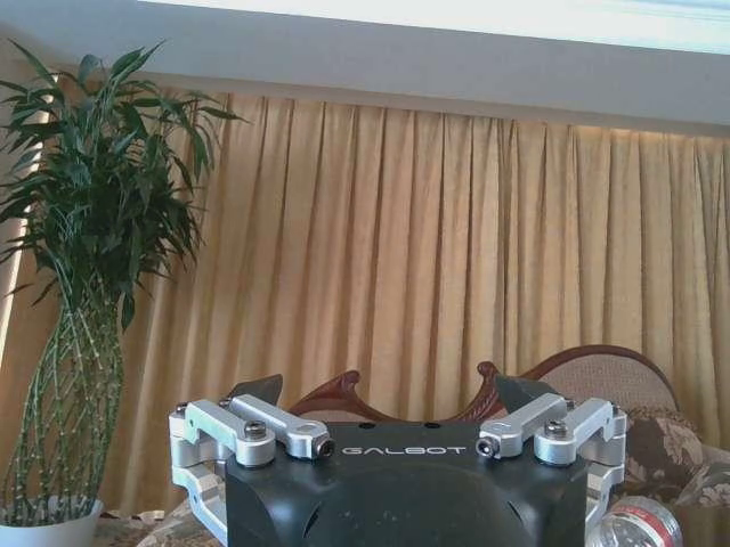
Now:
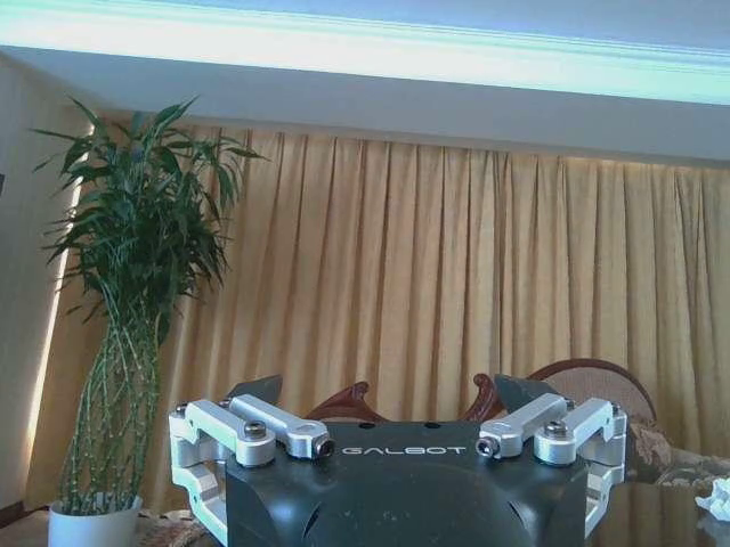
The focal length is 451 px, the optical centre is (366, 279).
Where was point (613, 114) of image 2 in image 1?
[635, 71]
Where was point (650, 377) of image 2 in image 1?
[666, 365]
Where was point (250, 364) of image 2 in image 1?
[231, 351]
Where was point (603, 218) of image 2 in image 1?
[617, 192]
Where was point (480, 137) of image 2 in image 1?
[485, 100]
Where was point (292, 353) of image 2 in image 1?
[277, 339]
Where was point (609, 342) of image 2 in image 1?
[622, 327]
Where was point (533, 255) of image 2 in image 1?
[540, 233]
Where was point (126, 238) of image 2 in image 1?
[78, 206]
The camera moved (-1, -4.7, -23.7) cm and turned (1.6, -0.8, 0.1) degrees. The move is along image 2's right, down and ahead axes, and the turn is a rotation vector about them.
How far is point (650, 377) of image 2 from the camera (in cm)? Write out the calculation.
In image 1: (666, 365)
Lens distortion: small
With the camera's turn undone = (666, 365) rotated by (-1.6, 0.8, -0.1) degrees = (677, 378)
Disparity in x = 677 − 650 = 27 px
Pixels from centre = 677 − 366 = 311 px
Depth = (focal length × move right − pixels from centre × move ahead) / disparity = (451 × (-1) − 311 × (-23.7)) / 27 = (-451 − (-7370.7)) / 27 = 6919.7 / 27 = 256.3 cm
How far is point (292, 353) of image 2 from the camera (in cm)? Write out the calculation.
In image 1: (277, 339)
Lens distortion: small
With the camera's turn undone = (277, 339) rotated by (-1.6, 0.8, -0.1) degrees = (283, 352)
Disparity in x = 283 − 292 = -9 px, too small to triangulate
Depth by eye ≈ 258.8 cm
